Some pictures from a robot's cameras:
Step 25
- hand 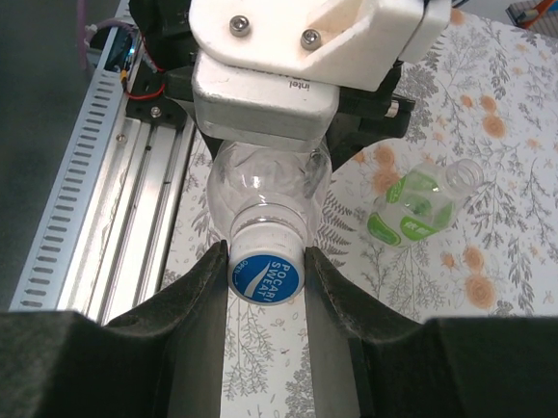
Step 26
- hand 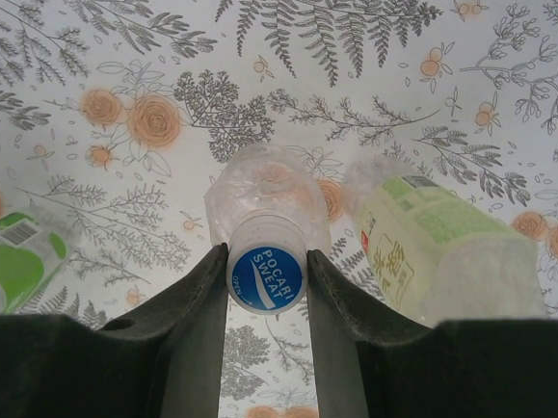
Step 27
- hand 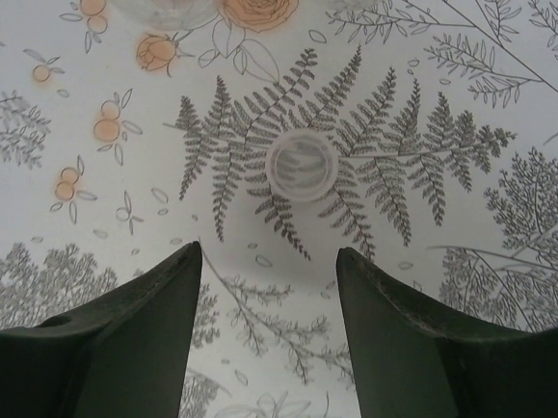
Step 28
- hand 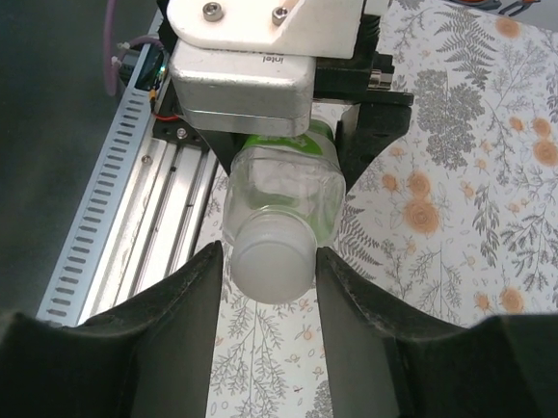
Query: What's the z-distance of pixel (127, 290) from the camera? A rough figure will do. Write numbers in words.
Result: Thirty-nine centimetres
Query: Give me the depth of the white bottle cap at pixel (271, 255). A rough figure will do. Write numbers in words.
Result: Fourteen centimetres
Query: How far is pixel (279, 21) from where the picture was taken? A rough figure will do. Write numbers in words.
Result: Ten centimetres
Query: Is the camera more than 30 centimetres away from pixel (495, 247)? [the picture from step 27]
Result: No
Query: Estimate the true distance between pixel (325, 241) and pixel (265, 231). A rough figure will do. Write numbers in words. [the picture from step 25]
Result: Thirty-two centimetres
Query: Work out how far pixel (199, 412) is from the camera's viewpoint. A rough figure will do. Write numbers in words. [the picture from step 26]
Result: Nine centimetres
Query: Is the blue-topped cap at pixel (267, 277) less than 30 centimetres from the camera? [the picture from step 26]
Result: Yes
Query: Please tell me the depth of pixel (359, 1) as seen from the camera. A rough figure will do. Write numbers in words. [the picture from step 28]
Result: Ten centimetres
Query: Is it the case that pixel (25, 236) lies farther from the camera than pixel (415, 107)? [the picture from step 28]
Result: No
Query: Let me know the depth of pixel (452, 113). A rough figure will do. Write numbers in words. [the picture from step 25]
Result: Fifty-seven centimetres
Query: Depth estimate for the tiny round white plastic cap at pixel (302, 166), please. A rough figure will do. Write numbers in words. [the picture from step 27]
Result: Eighteen centimetres
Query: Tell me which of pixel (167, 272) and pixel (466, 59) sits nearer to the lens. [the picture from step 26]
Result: Pixel (466, 59)
